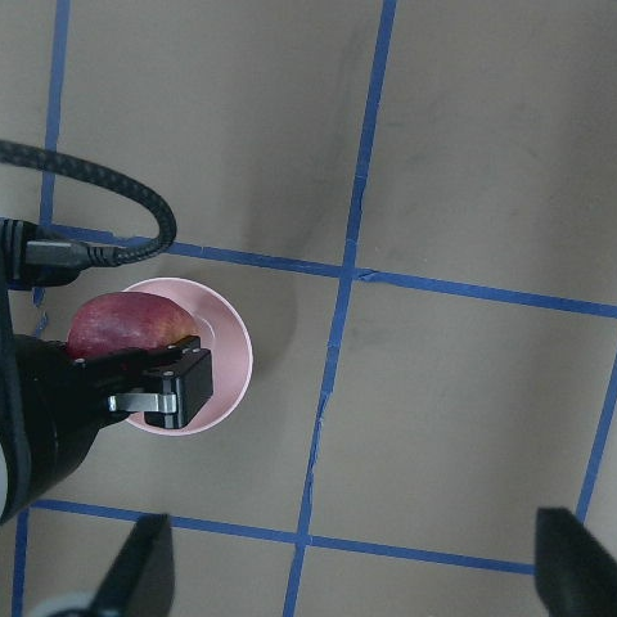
Q: Determine how far the end effector tips are from the apple. (in cm) A rough figure will do.
A: 22 cm
